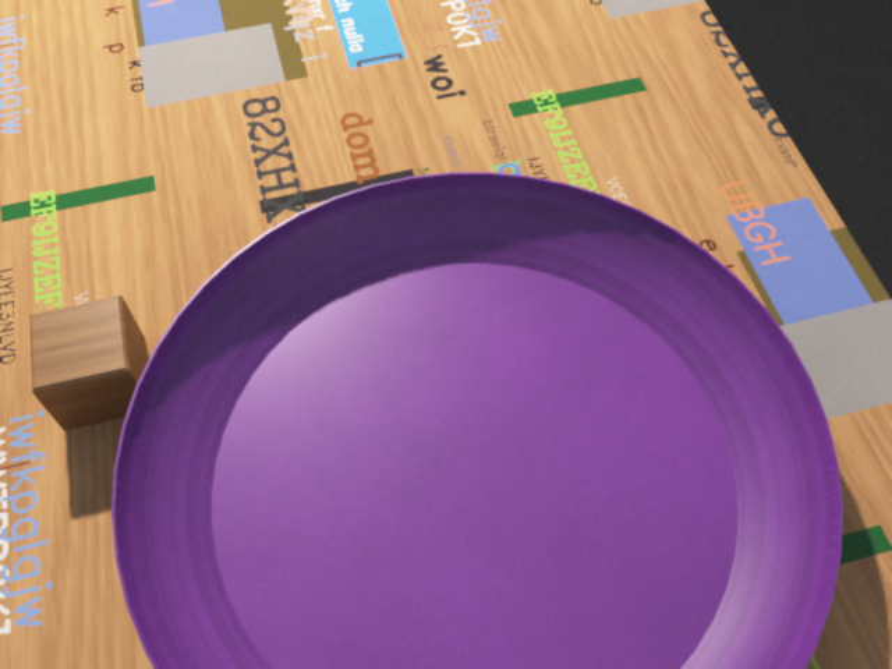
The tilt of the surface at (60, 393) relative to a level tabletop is 89 deg.
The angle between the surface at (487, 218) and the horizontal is 42 deg.
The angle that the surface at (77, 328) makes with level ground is 0 deg.
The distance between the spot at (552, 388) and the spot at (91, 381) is 176 millimetres.
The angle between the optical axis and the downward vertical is 31 deg.
